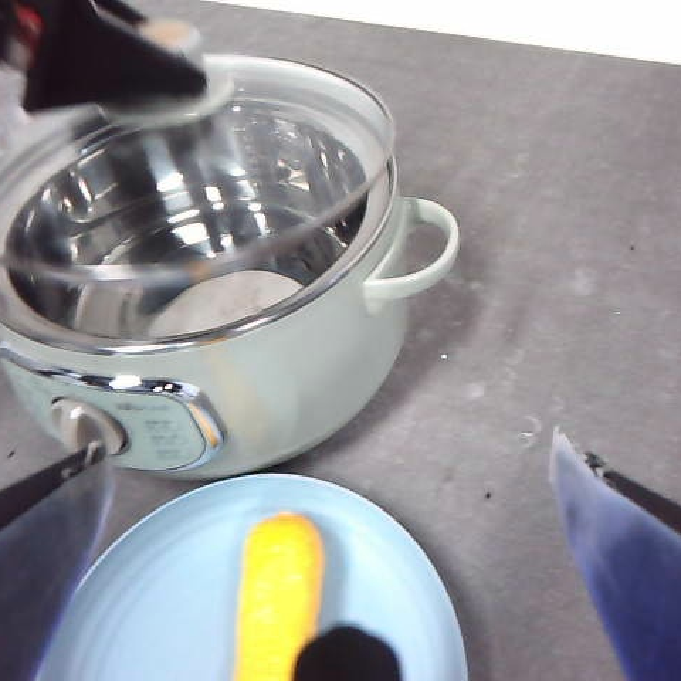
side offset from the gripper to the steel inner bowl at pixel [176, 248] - Left 11.4cm
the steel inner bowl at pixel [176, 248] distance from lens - 46.3cm
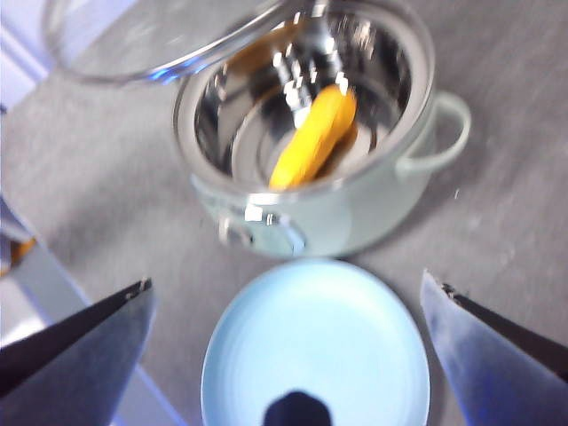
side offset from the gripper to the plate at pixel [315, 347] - Right 2.3cm
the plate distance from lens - 37.2cm
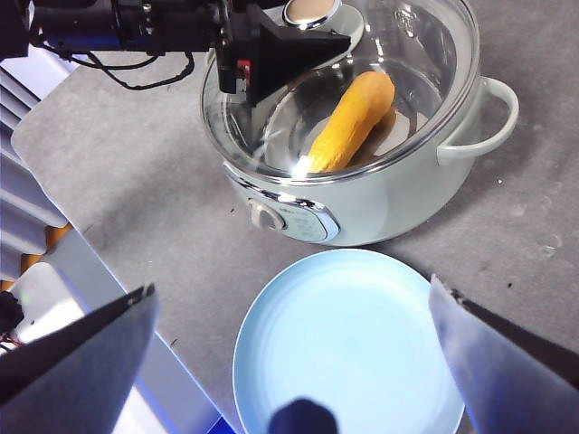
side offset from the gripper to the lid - Right 10.5cm
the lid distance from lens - 41.8cm
